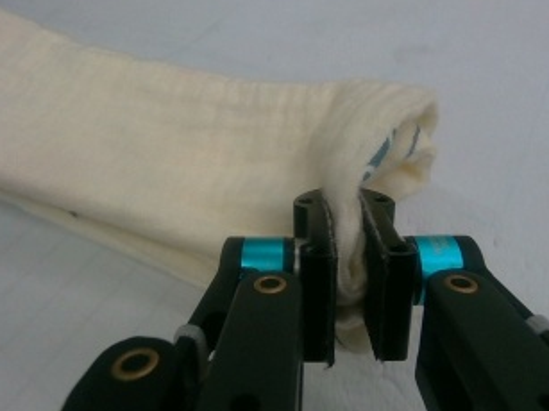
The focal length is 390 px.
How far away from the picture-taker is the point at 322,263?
0.08 m

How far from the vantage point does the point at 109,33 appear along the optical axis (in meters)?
0.29

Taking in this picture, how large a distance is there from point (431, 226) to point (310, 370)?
71 millimetres

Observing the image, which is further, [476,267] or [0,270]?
[0,270]

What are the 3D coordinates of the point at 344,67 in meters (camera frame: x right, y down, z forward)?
(0.040, -0.078, 0.218)

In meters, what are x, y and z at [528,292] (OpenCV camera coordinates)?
(0.085, 0.029, 0.123)

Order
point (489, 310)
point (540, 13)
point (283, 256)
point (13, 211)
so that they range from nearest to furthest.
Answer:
point (489, 310) < point (283, 256) < point (13, 211) < point (540, 13)

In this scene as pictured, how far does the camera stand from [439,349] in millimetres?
67

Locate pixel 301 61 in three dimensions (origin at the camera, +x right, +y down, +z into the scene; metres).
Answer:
(0.016, -0.084, 0.228)

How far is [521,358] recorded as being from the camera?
51 millimetres

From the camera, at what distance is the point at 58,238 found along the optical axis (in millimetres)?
170

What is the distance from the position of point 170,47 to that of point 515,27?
0.699 ft

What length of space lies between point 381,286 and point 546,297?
0.08 meters

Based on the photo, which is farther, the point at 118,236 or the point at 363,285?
the point at 118,236

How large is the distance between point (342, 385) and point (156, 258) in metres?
0.08

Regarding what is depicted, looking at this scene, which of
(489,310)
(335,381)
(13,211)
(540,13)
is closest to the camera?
(489,310)

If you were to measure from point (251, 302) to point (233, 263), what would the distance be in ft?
0.06

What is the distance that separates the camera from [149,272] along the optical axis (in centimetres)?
14.6

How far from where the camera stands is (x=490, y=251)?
134 millimetres

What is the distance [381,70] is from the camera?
21.1 centimetres

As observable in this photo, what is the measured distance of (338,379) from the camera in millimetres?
117

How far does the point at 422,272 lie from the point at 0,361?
0.14 metres
